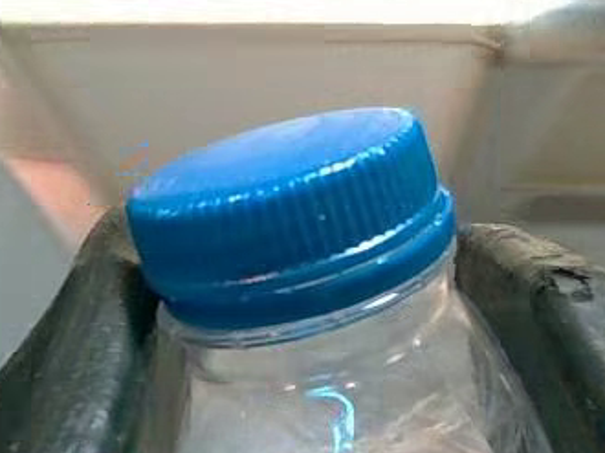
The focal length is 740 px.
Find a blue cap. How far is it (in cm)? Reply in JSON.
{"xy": [294, 195], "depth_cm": 6.5}
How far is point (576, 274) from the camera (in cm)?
7.2
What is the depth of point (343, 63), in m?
0.436
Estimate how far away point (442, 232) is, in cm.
7.4
